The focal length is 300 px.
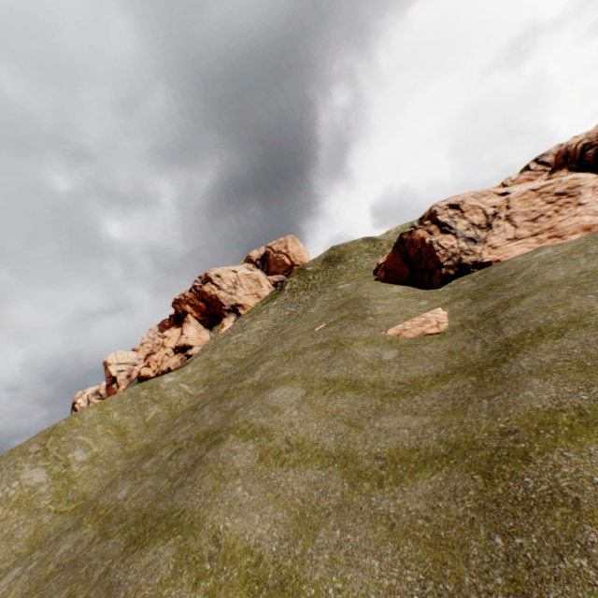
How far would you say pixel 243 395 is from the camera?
1469 cm

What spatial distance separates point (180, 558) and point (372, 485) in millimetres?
4608

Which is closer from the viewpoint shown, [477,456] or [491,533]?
[491,533]

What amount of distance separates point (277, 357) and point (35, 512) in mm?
13017

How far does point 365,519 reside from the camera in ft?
20.0

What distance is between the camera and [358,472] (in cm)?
743

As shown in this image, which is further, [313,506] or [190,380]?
[190,380]

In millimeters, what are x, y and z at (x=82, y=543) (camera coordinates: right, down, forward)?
(-7466, 8434, 10320)

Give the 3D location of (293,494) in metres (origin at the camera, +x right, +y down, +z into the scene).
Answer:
(-0.13, 4.93, 7.53)

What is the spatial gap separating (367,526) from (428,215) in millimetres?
23724

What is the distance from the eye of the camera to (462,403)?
7.62 meters

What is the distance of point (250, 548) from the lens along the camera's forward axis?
6453 mm

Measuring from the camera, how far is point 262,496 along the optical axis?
7766mm

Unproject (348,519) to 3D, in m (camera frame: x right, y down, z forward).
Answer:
(1.05, 4.62, 6.28)

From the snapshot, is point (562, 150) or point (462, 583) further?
point (562, 150)

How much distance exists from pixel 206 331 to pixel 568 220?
45.4m

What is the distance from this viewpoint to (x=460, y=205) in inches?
878

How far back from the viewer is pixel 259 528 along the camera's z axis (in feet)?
22.5

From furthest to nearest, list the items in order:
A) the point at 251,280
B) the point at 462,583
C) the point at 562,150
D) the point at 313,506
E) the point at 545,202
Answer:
1. the point at 251,280
2. the point at 562,150
3. the point at 545,202
4. the point at 313,506
5. the point at 462,583

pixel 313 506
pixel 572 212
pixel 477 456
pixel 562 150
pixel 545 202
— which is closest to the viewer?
pixel 477 456

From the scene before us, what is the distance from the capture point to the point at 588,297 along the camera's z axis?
8.16 m

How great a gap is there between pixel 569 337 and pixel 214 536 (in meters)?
9.57

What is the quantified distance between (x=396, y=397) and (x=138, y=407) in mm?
18647
